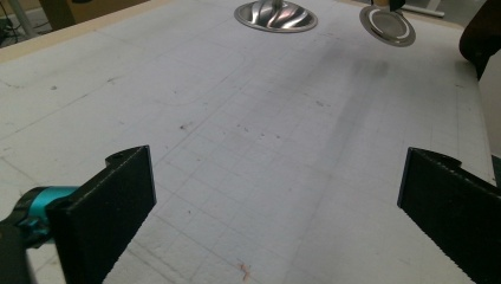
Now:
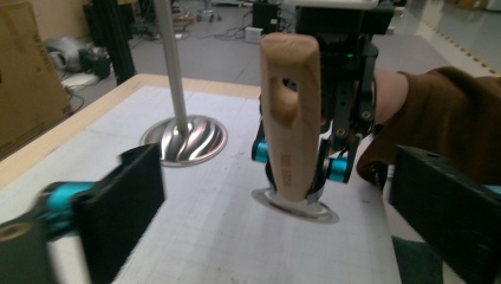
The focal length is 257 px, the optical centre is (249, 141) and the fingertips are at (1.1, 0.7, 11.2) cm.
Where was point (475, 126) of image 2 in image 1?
out of view
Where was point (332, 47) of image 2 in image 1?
out of view
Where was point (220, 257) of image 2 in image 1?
[306, 87]
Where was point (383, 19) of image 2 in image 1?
out of view
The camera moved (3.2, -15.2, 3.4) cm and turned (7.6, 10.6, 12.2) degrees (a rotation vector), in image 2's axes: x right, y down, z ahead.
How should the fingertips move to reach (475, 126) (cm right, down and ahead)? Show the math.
Same point in image 1: out of view, so can't triangulate
Depth by eye ~ 25.4 cm
Right of the camera ~ 22.6 cm
Down from the camera ~ -1.5 cm
From the fingertips = (right, down, depth) - fingertips = (22.6, -1.5, 25.4) - (1.1, 0.7, 11.2) = (21.5, -2.2, 14.2) cm
If I closed now, would that point be between the fingertips? no
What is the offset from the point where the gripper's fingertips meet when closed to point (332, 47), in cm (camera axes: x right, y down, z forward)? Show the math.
Same point in image 1: out of view, so can't triangulate
Depth by eye ~ 19.3 cm
Right of the camera = (x - centre x) * depth / focal length = (332 - 249) * 19.3 / 257 = 6.2 cm
Down from the camera = (y - centre y) * depth / focal length = (47 - 141) * 19.3 / 257 = -7.1 cm
From the fingertips = (right, down, depth) - fingertips = (6.2, -7.1, 19.3) - (1.1, 0.7, 11.2) = (5.1, -7.8, 8.1) cm
If I closed now, would that point be between the fingertips? no
